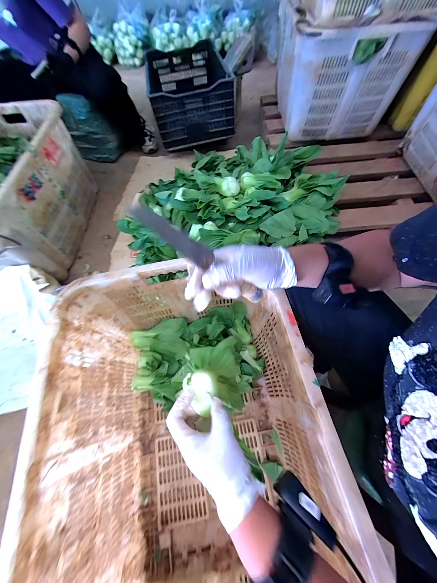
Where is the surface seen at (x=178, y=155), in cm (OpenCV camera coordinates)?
(-21.1, -72.6, 109.3)

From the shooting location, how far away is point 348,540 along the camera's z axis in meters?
0.272

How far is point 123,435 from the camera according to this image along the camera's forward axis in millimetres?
545

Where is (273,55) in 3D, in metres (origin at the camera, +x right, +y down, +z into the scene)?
(0.382, -1.652, 1.434)

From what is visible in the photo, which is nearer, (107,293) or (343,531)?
(343,531)

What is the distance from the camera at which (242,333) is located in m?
0.669

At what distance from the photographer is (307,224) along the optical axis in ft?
1.882

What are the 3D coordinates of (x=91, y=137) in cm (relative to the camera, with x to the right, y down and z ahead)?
(-63.8, -76.9, 102.7)

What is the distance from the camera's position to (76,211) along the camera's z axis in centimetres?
86.6

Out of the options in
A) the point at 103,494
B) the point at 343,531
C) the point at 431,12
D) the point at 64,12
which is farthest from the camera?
the point at 64,12

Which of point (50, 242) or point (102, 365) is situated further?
point (50, 242)

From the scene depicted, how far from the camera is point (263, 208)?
1.809 ft

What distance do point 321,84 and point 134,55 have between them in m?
1.644

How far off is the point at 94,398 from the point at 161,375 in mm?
196

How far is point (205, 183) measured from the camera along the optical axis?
67.4 cm

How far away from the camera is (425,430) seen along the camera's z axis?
0.597 ft

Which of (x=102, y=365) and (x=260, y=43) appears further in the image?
(x=260, y=43)

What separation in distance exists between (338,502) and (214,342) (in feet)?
1.317

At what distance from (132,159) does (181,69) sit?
58.6 cm

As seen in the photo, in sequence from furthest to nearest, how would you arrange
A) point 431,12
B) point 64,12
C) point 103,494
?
1. point 64,12
2. point 431,12
3. point 103,494

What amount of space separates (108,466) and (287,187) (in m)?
0.932

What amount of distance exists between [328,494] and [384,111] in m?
1.324

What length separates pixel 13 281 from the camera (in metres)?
0.765
